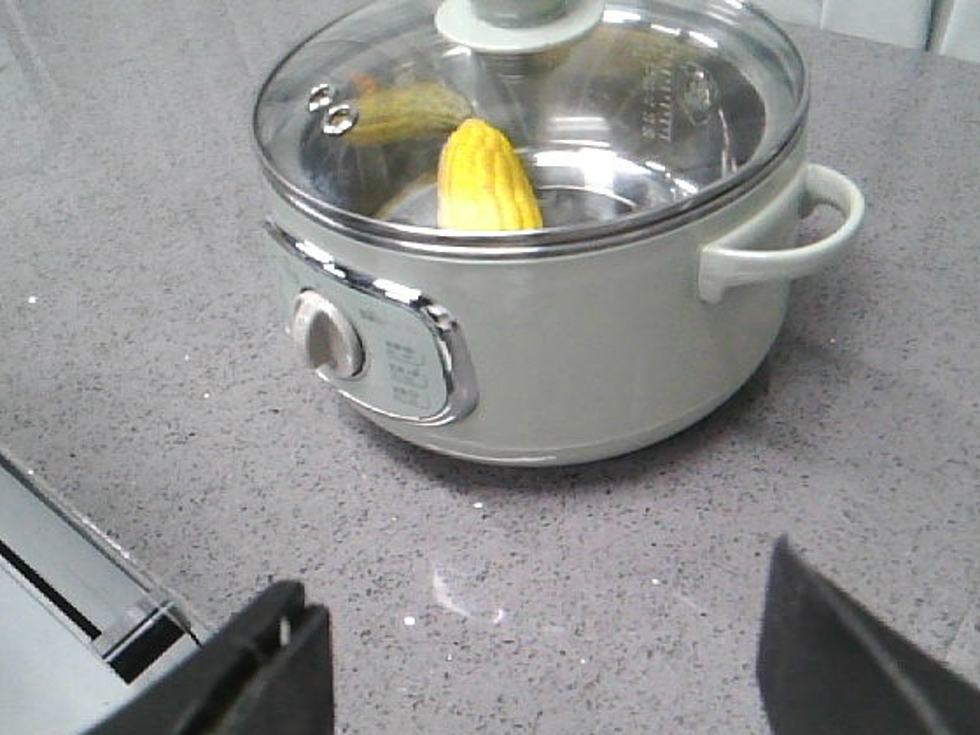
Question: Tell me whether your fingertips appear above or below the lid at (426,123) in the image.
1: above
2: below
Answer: 2

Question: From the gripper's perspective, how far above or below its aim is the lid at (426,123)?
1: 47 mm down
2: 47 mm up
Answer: 2

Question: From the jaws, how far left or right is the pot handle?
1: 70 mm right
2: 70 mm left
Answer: 1

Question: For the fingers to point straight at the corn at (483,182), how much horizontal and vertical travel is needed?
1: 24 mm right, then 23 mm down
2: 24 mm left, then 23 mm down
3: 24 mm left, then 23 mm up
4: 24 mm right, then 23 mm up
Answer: 3

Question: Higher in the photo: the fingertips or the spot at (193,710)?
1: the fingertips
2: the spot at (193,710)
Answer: 1

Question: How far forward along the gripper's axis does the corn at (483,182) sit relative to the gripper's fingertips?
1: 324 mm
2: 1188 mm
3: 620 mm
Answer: 1

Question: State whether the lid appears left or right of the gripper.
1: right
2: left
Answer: 2

